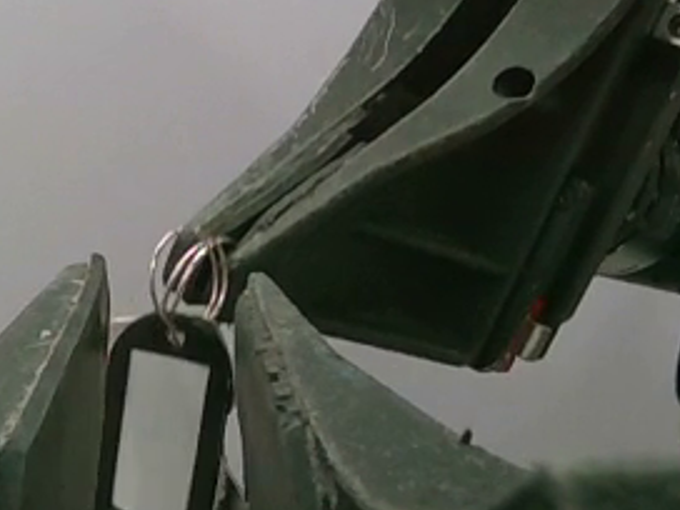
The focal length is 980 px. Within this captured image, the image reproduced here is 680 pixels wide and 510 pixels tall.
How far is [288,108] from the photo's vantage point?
2.408ft

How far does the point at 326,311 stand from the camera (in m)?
0.20

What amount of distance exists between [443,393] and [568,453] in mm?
102

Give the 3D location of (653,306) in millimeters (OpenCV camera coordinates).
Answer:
(221, 35, 750)

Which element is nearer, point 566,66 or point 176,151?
point 566,66

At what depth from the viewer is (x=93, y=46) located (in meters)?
0.73

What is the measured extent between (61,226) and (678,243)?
1.773 ft

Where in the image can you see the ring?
[191, 271]

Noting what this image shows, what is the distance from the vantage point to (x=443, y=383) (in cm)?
78.0

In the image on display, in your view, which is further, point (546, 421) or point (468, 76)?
point (546, 421)

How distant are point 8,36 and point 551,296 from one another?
1.991ft

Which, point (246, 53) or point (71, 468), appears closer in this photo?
point (71, 468)

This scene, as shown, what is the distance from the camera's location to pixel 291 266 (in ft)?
0.61

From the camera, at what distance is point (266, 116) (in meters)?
0.74

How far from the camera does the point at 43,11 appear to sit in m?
0.72

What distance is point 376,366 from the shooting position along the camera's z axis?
78.0 cm

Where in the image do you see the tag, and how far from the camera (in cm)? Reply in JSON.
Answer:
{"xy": [163, 416], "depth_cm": 16.8}

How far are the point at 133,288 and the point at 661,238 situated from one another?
529 mm

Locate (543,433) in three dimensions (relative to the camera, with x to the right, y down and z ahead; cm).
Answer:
(14.9, 13.2, 78.4)
